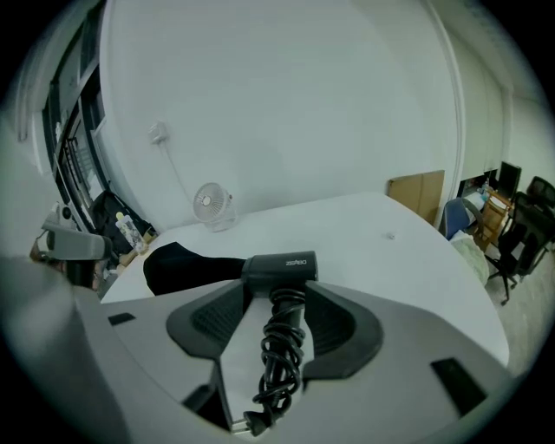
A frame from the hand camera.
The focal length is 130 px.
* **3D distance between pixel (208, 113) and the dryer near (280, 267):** 0.635 meters
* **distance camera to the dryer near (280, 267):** 0.180 meters
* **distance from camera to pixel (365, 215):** 0.332 meters
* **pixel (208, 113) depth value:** 0.423 meters
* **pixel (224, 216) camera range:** 0.452 meters
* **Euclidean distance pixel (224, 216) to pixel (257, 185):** 0.227 meters
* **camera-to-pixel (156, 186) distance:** 0.575 meters
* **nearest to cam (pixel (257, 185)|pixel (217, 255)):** pixel (217, 255)
